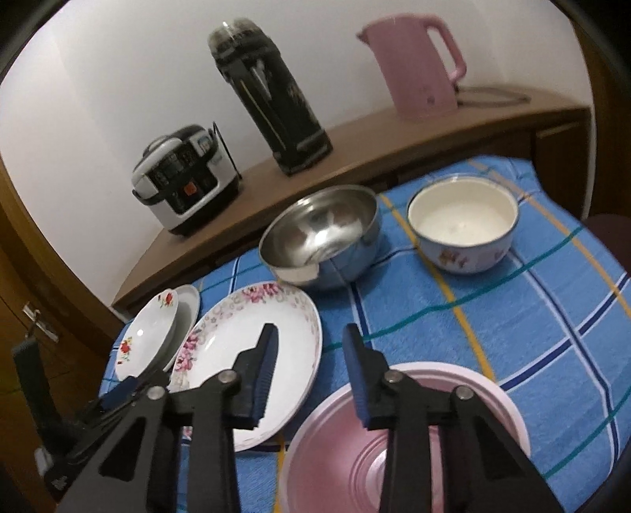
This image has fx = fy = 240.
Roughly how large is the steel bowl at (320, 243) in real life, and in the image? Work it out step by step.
Physical size ≈ 11.5 cm
Edges: (267, 267), (380, 216)
Size in pixels = √((380 − 267)² + (267 − 216)²) = 124 px
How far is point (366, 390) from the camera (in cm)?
7.2
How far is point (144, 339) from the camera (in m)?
0.35
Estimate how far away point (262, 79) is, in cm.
30.4
